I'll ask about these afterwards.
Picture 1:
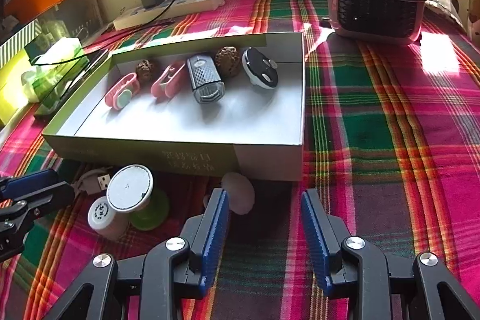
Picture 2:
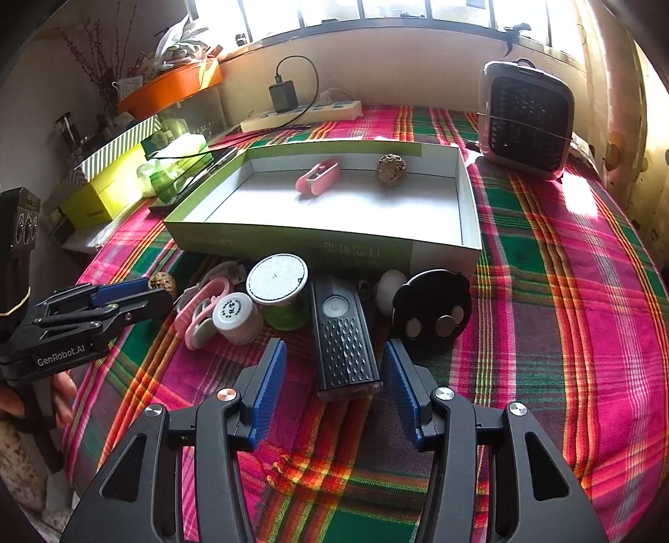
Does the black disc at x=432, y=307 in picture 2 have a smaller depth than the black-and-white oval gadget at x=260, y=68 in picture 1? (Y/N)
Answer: Y
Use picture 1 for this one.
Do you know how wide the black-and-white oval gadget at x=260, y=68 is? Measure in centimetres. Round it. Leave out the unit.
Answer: 4
